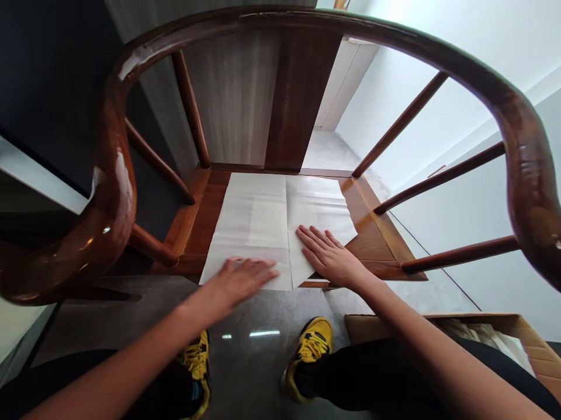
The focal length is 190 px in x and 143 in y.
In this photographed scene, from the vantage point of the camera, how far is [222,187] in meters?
0.522

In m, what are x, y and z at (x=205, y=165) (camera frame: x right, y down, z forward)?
(-0.242, -0.193, 0.570)

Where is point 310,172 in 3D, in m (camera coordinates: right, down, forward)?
(0.122, -0.209, 0.792)

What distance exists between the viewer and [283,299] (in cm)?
77.5

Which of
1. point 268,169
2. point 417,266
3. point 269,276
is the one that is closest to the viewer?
point 269,276

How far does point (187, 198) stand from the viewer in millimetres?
434

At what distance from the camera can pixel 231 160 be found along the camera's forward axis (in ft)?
2.251

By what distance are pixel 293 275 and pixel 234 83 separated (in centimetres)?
62.1

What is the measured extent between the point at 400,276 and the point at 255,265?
325 millimetres

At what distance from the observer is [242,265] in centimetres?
32.8

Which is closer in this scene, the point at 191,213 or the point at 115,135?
the point at 115,135

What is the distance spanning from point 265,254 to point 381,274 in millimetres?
255

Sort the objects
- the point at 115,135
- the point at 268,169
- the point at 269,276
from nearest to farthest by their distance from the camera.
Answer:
the point at 115,135 → the point at 269,276 → the point at 268,169

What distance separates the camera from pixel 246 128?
1.886 ft

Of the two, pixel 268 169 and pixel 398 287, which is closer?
pixel 268 169

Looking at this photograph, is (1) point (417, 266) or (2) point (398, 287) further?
(2) point (398, 287)

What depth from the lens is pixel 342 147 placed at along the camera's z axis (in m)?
1.926

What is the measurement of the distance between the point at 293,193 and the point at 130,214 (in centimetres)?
42.9

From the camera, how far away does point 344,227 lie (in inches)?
19.45

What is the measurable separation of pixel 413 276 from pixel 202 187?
58.5 cm

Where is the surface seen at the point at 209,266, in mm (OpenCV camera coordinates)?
(-140, 150, 350)

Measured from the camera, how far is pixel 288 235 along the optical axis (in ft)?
1.456

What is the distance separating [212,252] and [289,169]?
0.421m
